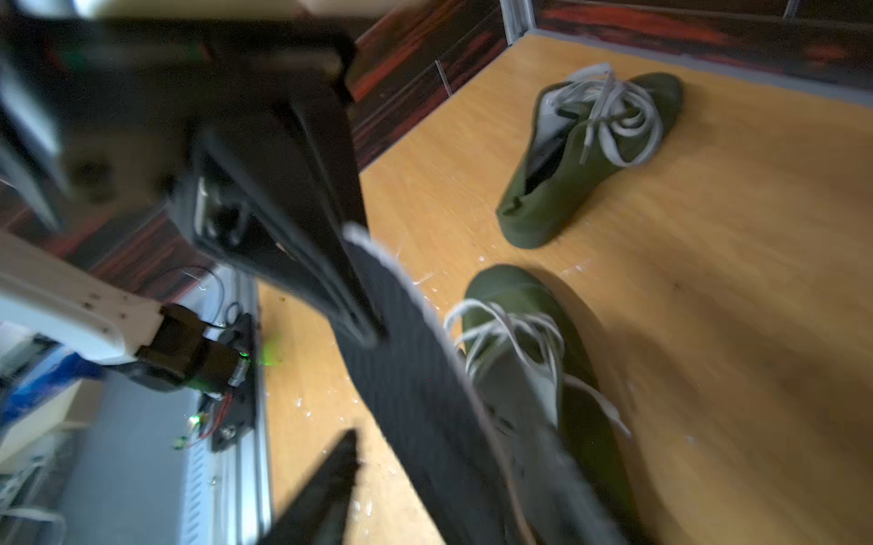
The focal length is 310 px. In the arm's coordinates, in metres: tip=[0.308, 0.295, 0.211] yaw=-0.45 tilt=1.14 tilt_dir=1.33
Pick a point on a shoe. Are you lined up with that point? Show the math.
Shoe: at (625, 112)
Going straight down, the gripper lands at: (540, 484)
Gap right in the picture ≈ 0.142 m
Gap up in the picture ≈ 0.275 m
Picture right, in the arm's axes = (cos(yaw), sin(yaw)) = (cos(-0.45), sin(-0.45)) = (0.900, -0.435)
Picture up, in the arm's axes = (-sin(yaw), cos(yaw)) = (0.435, 0.900)
Move = gap right · picture right + gap up · picture up = 0.142 · (0.900, -0.435) + 0.275 · (0.435, 0.900) = (0.247, 0.186) m
New position = tip + move = (0.308, 0.295) + (0.247, 0.186) = (0.555, 0.481) m
Distance to move = √(0.247² + 0.186²) = 0.309 m
Lined up (within 0.02 m)? 0.309 ≥ 0.02, so no
